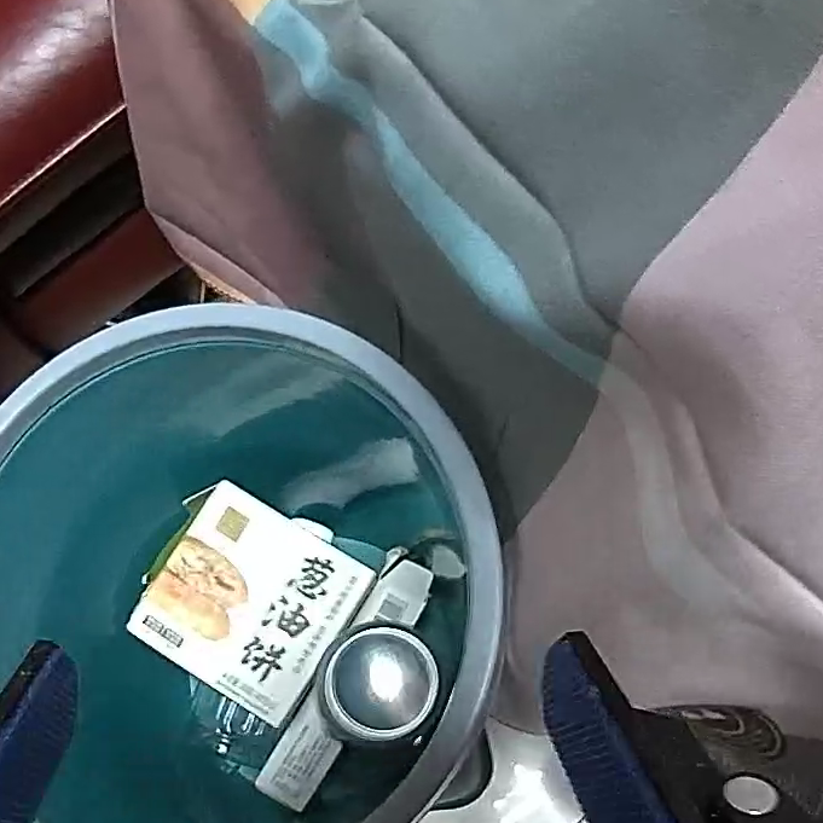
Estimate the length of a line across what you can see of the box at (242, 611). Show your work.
Real span ≈ 9.8 cm
Edges: (199, 679), (302, 519)
Apparent span = √((302 − 199)² + (679 − 519)²) = 190 px
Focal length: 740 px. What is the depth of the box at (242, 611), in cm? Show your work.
Distance from the camera = focal length × real span / apparent span = 740 × 9.8 / 190 = 38.2 cm
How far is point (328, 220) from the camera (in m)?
0.268
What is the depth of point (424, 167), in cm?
15.1
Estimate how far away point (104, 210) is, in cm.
59.5
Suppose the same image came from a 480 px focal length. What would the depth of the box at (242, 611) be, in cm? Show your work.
Distance from the camera = focal length × real span / apparent span = 480 × 9.8 / 190 = 24.8 cm
